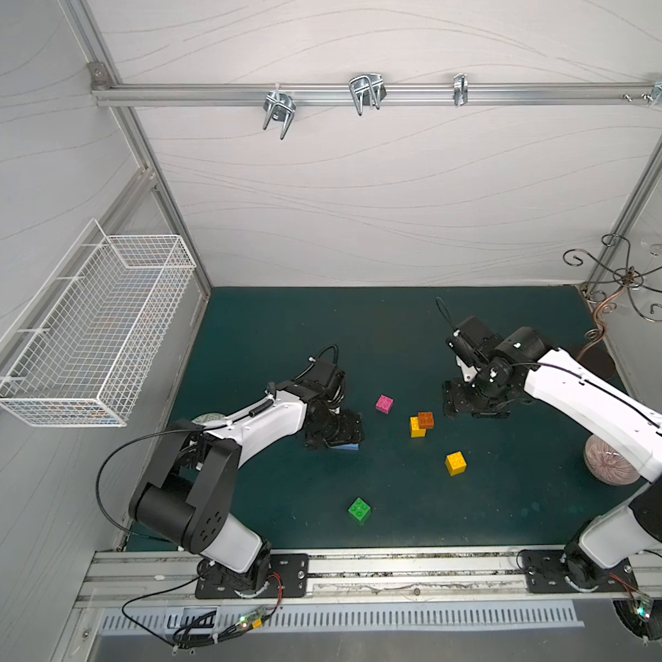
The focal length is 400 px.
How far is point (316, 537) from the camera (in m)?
0.804
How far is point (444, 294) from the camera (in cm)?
121.3
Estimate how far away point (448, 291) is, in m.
1.229
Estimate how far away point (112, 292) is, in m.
0.781
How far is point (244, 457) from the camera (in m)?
0.497
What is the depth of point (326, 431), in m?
0.778
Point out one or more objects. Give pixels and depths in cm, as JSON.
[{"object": "yellow lego brick", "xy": [455, 463], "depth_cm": 85.6}, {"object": "white slotted cable duct", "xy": [281, 616], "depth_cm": 71.3}, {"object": "white wire basket", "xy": [68, 347], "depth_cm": 67.7}, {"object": "metal ornament stand dark base", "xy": [615, 250], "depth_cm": 114.0}, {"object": "green 2x2 lego brick", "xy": [359, 510], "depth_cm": 79.3}, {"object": "pink 2x2 lego brick", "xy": [384, 404], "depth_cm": 96.2}]
